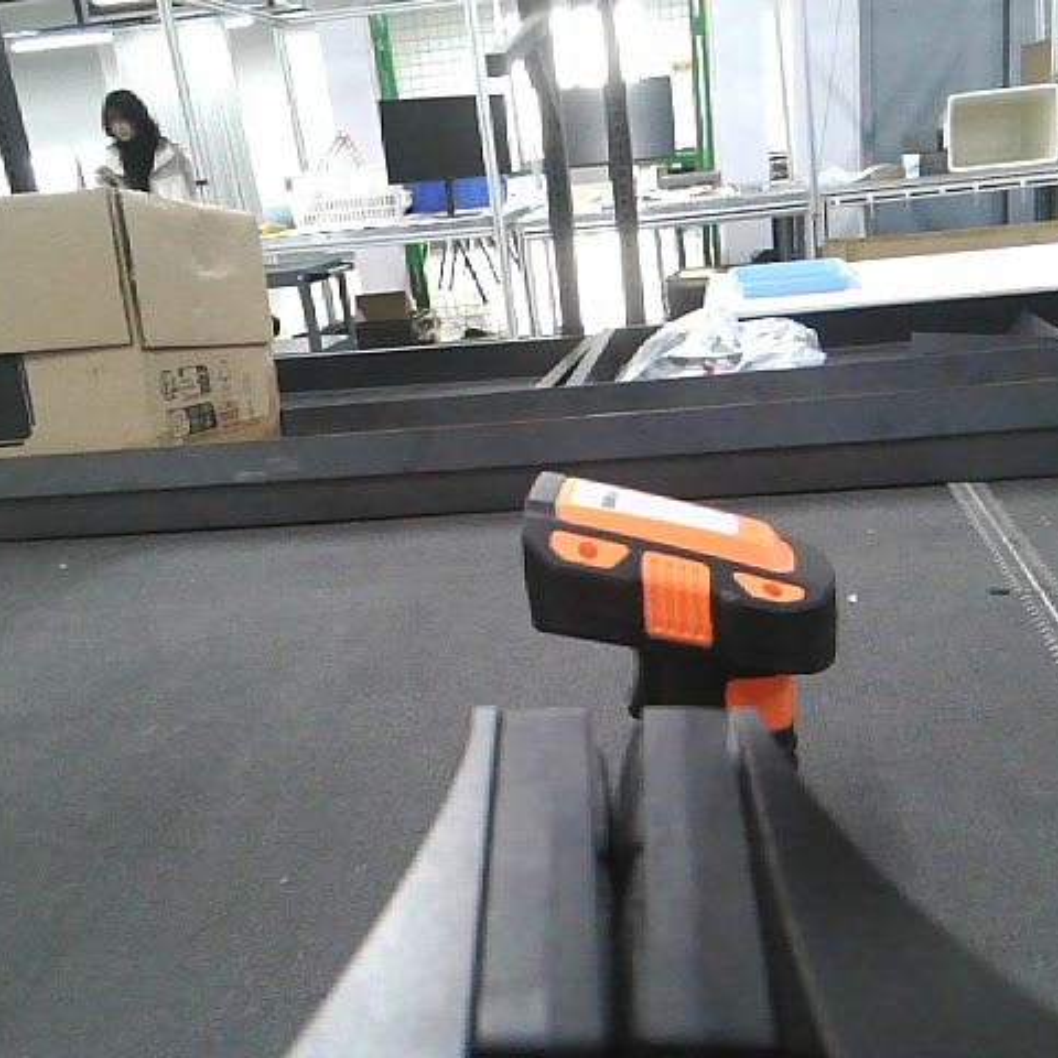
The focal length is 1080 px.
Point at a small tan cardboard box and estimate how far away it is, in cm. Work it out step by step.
Location: (117, 303)
Edges: (78, 193), (96, 448)
Apparent size = sqrt((96 - 78)^2 + (448 - 193)^2) = 256 px
Real size ≈ 22.1 cm
Depth = focal length * real size / apparent size = 1080 * 22.1 / 256 = 93.2 cm
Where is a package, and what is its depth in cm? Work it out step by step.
Location: (706, 342)
Edges: (639, 348), (813, 333)
Apparent size = sqrt((813 - 639)^2 + (348 - 333)^2) = 175 px
Real size ≈ 26.7 cm
Depth = focal length * real size / apparent size = 1080 * 26.7 / 175 = 164.8 cm
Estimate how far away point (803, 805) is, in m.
0.10
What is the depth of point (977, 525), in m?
0.78
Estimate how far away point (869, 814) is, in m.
0.48
